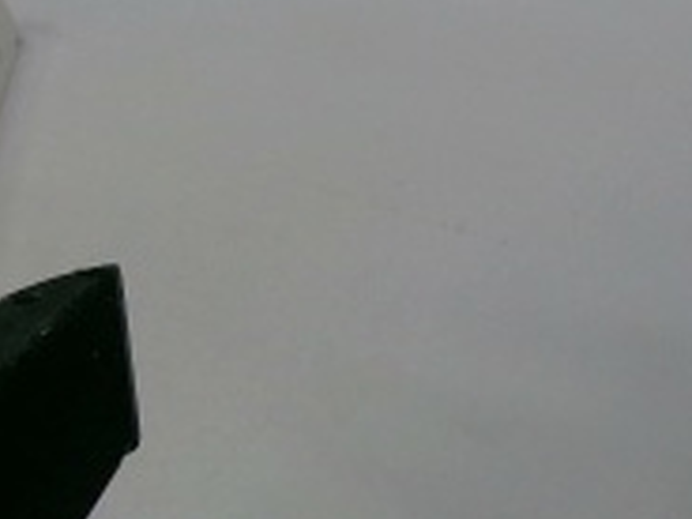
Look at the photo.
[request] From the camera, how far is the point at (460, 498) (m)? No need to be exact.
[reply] 0.18 metres
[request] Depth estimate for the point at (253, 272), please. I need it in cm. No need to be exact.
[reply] 25 centimetres
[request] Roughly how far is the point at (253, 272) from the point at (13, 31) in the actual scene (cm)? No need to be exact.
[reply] 22 centimetres
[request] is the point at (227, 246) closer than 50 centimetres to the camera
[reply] yes
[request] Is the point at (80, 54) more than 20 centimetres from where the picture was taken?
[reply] yes
